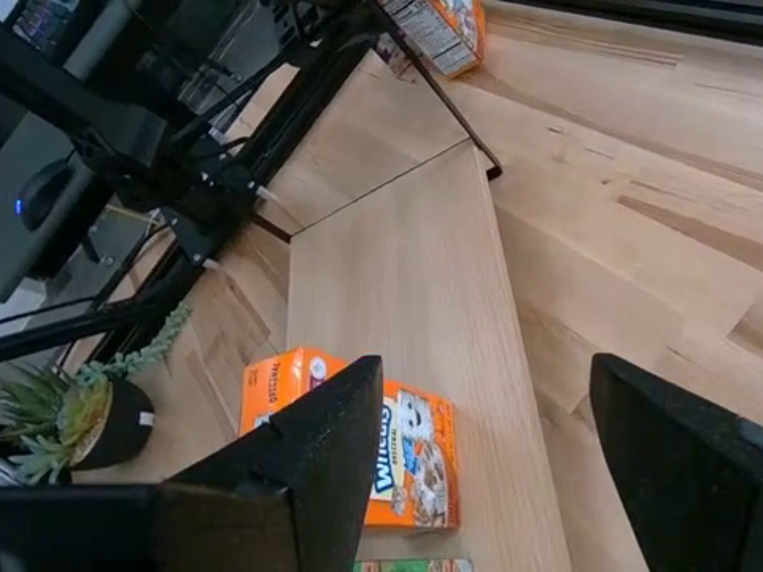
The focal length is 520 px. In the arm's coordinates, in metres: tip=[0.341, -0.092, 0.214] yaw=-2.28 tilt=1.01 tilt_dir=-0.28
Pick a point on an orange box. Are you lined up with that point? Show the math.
Orange box: pixel (414, 493)
Spot straight below the gripper: (701, 496)
Error right in the image ≈ -0.116 m
Error up in the image ≈ 0.000 m
Image right, in the arm's axes = (cos(yaw), sin(yaw)) = (cos(-2.28), sin(-2.28)) = (-0.651, -0.759)
Image up, in the arm's axes = (-sin(yaw), cos(yaw)) = (0.759, -0.651)
Move = error right · image right + error up · image up = -0.116 · (-0.651, -0.759) + 0.000 · (0.759, -0.651) = (0.076, 0.088) m
New position = tip + move = (0.341, -0.092) + (0.076, 0.088) = (0.417, -0.004) m
Length of the move = √(0.076² + 0.088²) = 0.116 m
Lined up (within 0.02 m)? 0.116 ≥ 0.02, so no
